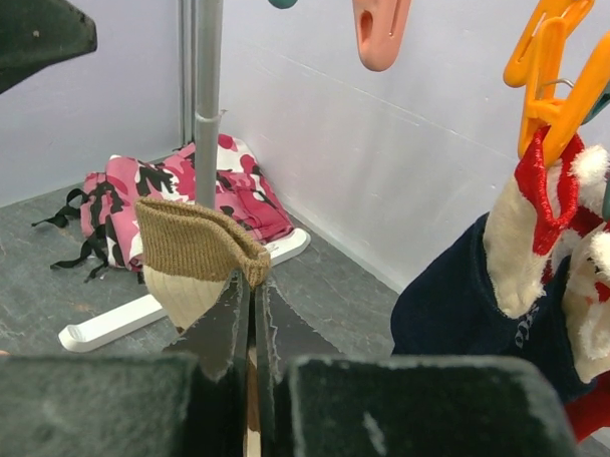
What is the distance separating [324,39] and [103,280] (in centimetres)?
45.8

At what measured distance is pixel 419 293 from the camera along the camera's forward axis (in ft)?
0.909

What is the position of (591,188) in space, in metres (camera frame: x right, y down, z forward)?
(0.118, -0.016, 0.192)

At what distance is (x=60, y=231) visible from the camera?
630 millimetres

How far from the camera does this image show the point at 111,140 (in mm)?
817

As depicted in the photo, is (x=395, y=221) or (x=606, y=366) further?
(x=395, y=221)

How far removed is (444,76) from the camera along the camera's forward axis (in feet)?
1.722

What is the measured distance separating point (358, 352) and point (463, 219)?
0.213 meters

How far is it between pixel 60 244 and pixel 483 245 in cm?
58.9

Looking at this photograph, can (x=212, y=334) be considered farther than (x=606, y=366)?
No

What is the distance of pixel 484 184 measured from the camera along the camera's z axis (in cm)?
53.8

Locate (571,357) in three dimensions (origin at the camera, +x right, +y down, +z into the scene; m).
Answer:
(0.116, 0.057, 0.203)

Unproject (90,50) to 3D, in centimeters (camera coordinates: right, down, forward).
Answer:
(-8.5, -7.1, 16.4)

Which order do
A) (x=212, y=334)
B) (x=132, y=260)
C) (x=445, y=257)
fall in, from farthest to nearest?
(x=132, y=260) > (x=445, y=257) > (x=212, y=334)

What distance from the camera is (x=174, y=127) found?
2.979 feet

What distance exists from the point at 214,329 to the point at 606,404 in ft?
0.688

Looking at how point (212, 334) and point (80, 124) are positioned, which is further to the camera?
point (80, 124)

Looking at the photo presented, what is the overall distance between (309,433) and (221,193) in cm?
69.4

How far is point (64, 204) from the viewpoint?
678 mm

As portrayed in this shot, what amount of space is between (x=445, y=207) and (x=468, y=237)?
35.1 cm

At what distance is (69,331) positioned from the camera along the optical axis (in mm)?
468

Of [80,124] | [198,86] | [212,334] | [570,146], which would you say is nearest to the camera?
[212,334]

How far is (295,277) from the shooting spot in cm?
63.8
